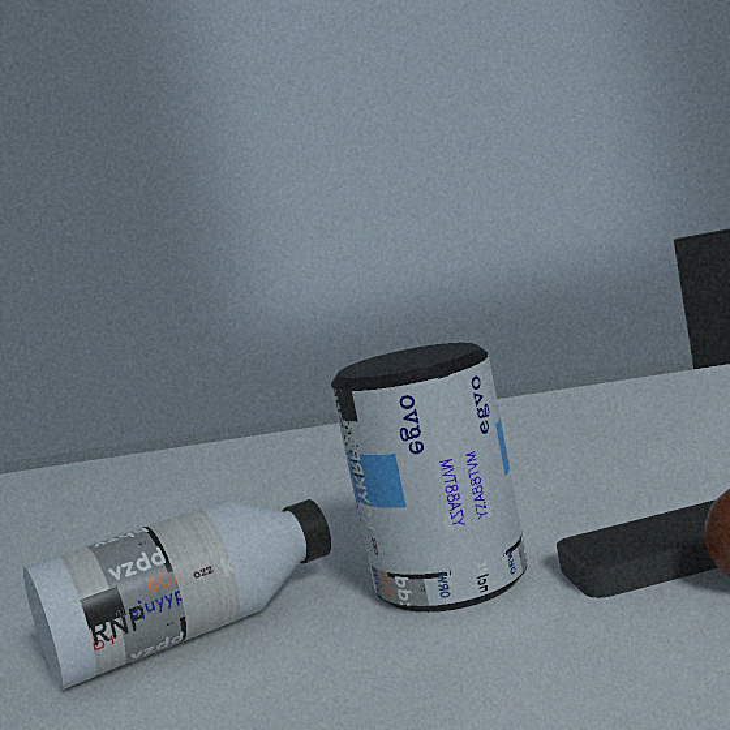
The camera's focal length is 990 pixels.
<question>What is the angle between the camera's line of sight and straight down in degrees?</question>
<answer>81</answer>
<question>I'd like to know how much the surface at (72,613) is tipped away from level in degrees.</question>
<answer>68</answer>
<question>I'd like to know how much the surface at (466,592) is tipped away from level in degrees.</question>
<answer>90</answer>
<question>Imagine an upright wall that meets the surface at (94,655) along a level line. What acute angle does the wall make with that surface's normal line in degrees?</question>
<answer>67</answer>
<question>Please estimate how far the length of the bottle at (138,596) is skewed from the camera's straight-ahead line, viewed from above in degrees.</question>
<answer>63</answer>
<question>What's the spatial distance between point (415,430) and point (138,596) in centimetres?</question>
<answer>14.2</answer>
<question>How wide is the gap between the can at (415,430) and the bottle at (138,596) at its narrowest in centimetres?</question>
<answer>2.2</answer>
